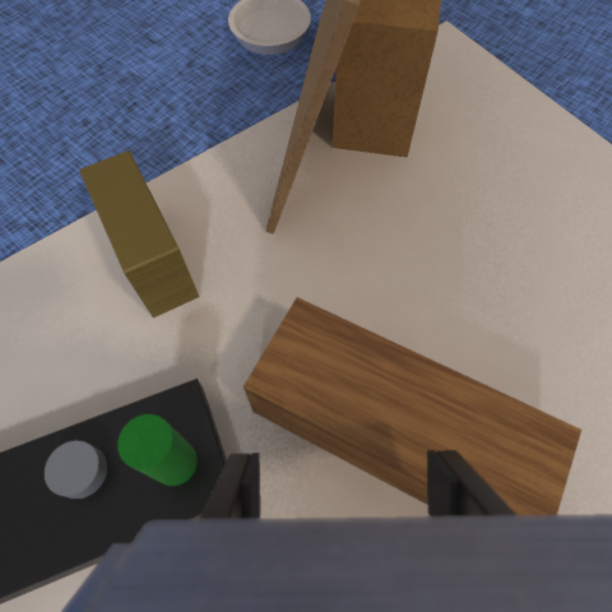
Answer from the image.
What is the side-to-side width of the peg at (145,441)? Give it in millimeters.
About 17 millimetres

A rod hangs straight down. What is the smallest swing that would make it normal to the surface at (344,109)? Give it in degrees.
About 90°

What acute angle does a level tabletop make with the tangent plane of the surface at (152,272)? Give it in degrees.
About 90°

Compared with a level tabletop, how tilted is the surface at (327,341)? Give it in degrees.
About 0°

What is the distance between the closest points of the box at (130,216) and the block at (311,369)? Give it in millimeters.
About 51 millimetres

